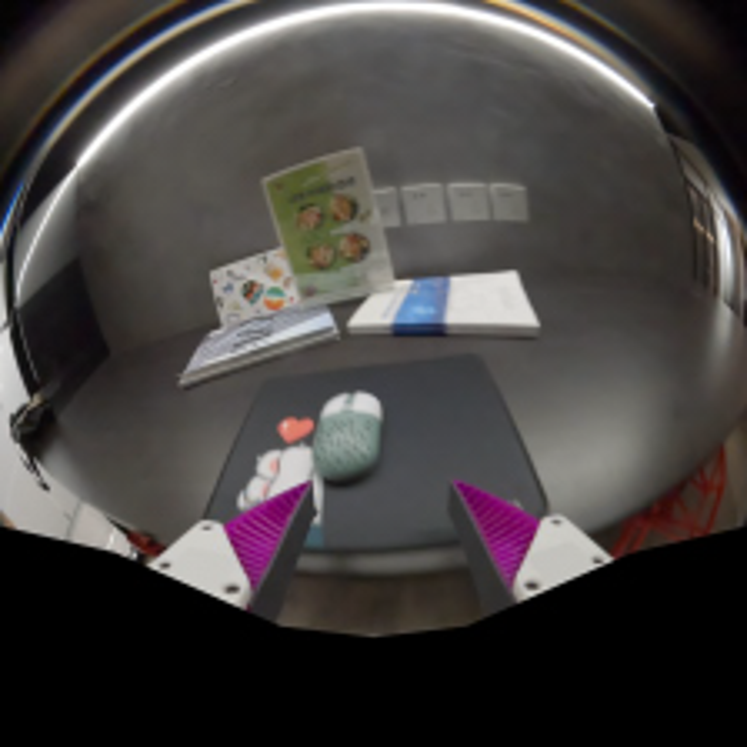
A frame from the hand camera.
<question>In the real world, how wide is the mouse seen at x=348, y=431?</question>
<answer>About 5.7 cm, judging by the image.</answer>
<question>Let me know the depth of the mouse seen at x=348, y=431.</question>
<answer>Roughly 25.2 cm.</answer>
